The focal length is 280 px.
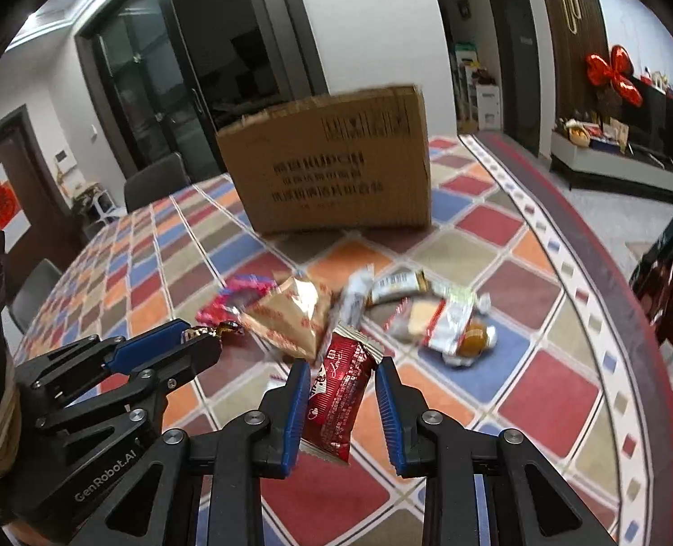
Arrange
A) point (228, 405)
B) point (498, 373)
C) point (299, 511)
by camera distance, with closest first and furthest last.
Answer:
point (299, 511)
point (498, 373)
point (228, 405)

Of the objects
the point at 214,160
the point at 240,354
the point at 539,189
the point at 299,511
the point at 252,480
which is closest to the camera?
the point at 252,480

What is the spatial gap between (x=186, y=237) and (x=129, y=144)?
1774 mm

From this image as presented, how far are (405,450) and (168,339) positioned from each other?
142 mm

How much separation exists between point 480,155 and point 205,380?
1.787 ft

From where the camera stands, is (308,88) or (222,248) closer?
(222,248)

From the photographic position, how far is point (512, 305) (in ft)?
0.65

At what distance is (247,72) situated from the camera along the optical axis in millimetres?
2760

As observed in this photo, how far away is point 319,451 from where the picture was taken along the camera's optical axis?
0.10 meters

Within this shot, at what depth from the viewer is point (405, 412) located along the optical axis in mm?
75

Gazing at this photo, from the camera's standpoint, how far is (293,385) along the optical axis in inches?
3.50

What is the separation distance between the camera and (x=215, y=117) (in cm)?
274.6

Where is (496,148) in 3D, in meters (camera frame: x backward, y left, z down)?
(-0.448, -0.317, -0.256)

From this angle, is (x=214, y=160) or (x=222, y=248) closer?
(x=222, y=248)

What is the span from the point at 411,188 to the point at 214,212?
1.277 ft

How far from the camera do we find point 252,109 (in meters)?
2.85

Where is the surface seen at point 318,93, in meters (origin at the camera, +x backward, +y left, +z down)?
(-1.139, 0.090, -0.874)

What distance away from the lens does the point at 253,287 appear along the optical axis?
271 mm

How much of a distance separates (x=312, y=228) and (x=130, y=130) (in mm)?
2001

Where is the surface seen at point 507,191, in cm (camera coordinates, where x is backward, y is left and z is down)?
(-32.5, -23.8, -11.9)

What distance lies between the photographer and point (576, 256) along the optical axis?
21.2 centimetres

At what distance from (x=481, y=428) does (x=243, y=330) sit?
0.677 ft

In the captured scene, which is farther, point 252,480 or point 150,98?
point 150,98
